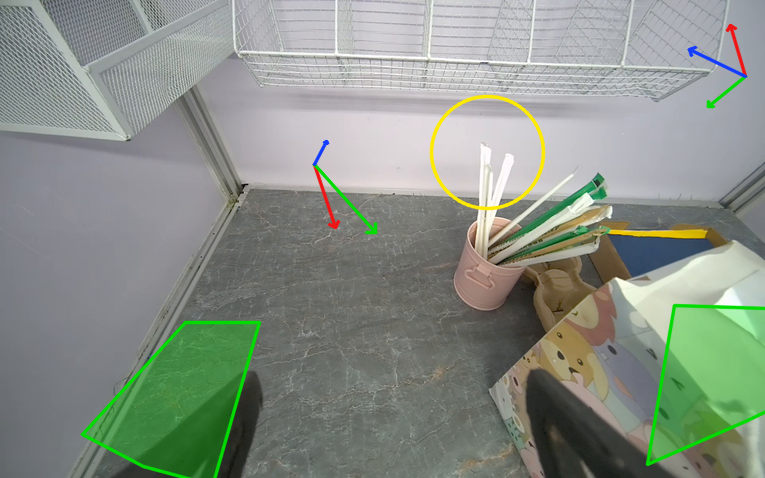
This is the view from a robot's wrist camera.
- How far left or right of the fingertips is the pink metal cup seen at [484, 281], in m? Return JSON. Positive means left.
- {"left_m": -0.148}
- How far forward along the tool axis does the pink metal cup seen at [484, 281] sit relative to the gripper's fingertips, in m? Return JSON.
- {"estimate_m": 0.264}
